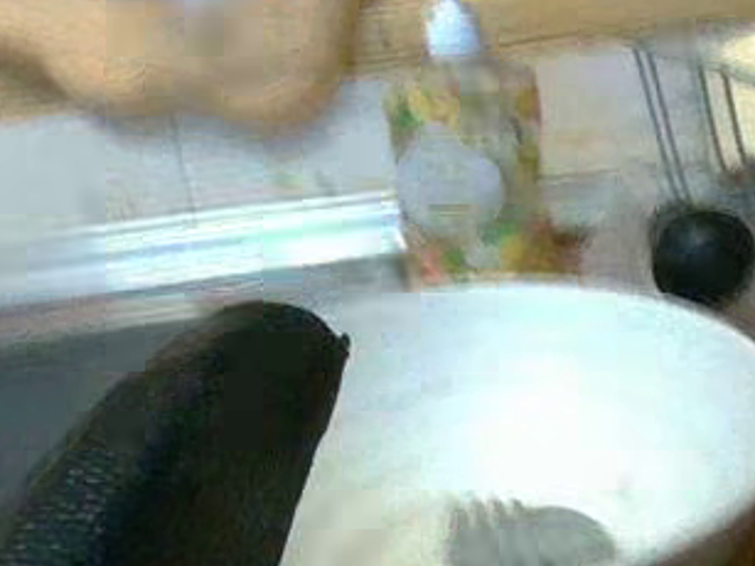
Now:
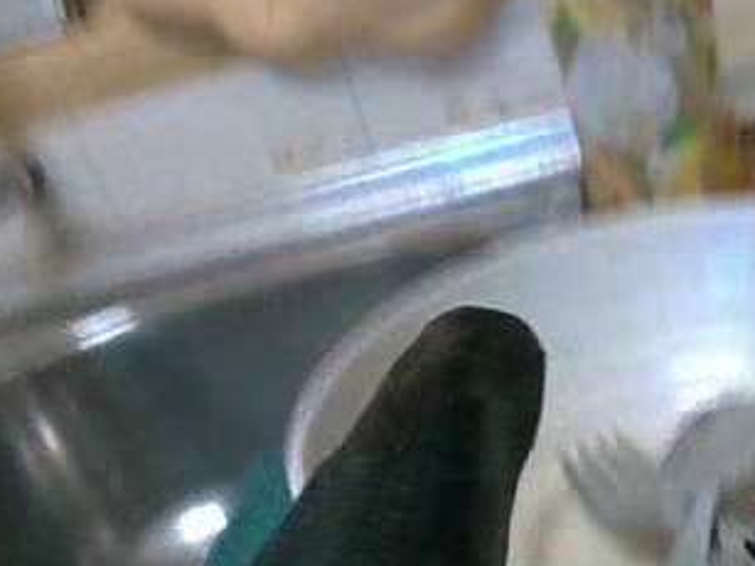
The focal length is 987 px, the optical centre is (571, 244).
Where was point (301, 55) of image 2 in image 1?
[130, 107]
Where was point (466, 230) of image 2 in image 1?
[280, 297]
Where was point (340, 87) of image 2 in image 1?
[166, 145]
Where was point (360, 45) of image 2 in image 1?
[194, 108]
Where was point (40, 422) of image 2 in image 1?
out of view
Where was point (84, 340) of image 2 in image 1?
out of view
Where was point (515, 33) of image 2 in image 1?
[352, 117]
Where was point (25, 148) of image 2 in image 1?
out of view
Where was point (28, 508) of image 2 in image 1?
out of view
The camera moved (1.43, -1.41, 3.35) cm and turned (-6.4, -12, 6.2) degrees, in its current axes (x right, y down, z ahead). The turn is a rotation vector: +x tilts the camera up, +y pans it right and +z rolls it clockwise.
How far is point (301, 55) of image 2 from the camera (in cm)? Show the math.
Match in image 1: (130, 107)
Lens distortion: small
Corrected for the turn = (130, 107) rotated by (6.4, 12, -6.2) degrees = (337, 41)
Shift in x = 337 - 301 = 36 px
Pixels from centre = 337 - 571 = -234 px
Depth = (focal length · move right - pixels from centre · move ahead) / shift = (987 · 1.43 - (-234) · 3.35) / 36 = (1411.41 - (-783.9)) / 36 = 2195.31 / 36 = 61.0 cm
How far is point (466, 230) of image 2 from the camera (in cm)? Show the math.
Match in image 1: (280, 297)
Lens distortion: small
Corrected for the turn = (280, 297) rotated by (6.4, 12, -6.2) degrees = (496, 206)
Shift in x = 496 - 466 = 30 px
Pixels from centre = 496 - 571 = -75 px
Depth = (focal length · move right - pixels from centre · move ahead) / shift = (987 · 1.43 - (-75) · 3.35) / 30 = (1411.41 - (-251.25)) / 30 = 1662.66 / 30 = 55.4 cm
